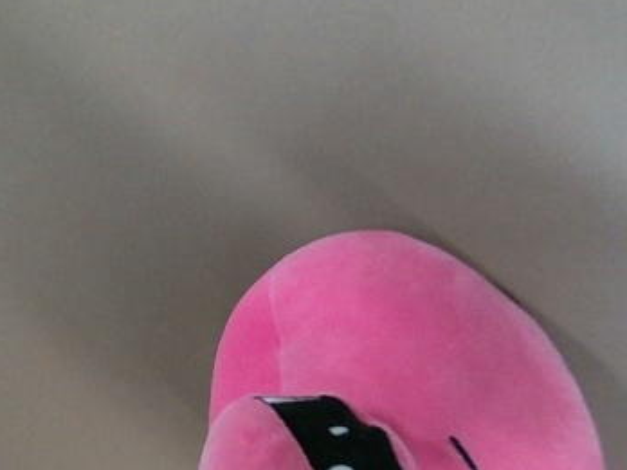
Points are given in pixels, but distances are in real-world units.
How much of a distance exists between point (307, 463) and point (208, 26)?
25.3 centimetres

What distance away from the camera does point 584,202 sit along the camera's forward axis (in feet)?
0.988

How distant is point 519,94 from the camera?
0.310 meters

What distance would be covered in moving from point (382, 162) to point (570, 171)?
0.086 meters

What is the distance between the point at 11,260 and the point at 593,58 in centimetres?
34.9

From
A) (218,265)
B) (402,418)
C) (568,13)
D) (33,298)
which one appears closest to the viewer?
(402,418)

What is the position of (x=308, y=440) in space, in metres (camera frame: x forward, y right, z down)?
(0.198, -0.001, 0.060)

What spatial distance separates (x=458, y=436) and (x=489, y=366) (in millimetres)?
29

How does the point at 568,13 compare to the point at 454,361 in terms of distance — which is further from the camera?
the point at 568,13

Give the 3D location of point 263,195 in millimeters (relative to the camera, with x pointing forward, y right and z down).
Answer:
(366, -25, -20)

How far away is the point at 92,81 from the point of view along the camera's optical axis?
40.5 cm

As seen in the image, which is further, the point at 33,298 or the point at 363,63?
the point at 33,298

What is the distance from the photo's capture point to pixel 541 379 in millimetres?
248

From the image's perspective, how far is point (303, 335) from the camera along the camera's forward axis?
10.20 inches

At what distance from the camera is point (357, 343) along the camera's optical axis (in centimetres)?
24.6

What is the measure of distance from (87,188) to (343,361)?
0.754 ft

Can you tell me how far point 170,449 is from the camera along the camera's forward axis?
0.403 m

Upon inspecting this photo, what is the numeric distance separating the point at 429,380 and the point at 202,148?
0.198 meters

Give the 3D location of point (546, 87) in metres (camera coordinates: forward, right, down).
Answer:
(0.305, 0.101, -0.063)

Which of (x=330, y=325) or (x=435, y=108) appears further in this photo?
(x=435, y=108)

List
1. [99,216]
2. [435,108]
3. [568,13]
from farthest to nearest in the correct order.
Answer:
[99,216]
[435,108]
[568,13]

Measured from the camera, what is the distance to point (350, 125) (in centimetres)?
34.4

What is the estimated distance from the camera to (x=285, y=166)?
14.15 inches
